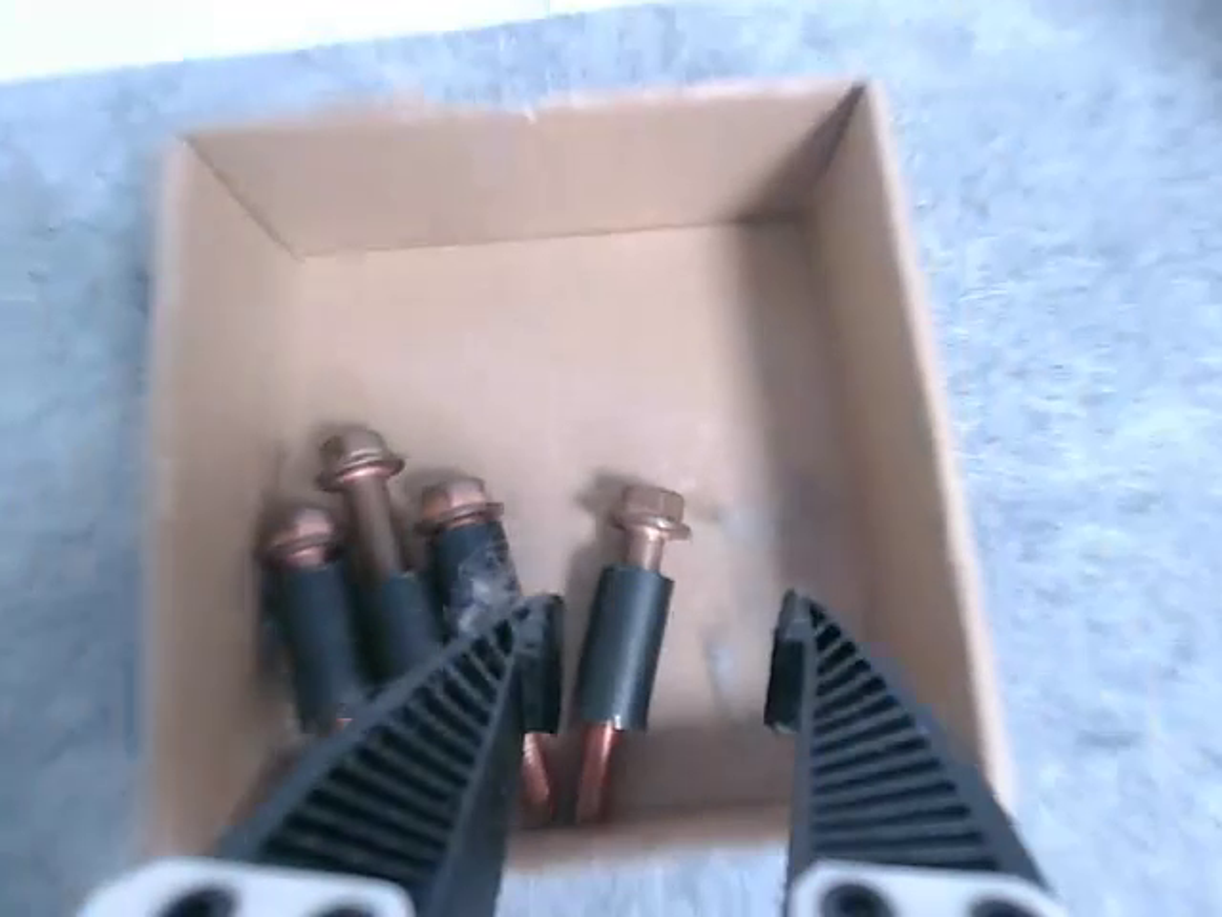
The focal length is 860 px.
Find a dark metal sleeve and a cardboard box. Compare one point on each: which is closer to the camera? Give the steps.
Dark metal sleeve: pixel (621, 650), depth ≈ 18.8 cm
Cardboard box: pixel (569, 297), depth ≈ 22.7 cm
Compare the depths: 18.8 < 22.7
Answer: dark metal sleeve
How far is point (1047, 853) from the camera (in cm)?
19.4
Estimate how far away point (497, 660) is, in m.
0.11
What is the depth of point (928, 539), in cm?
17.0
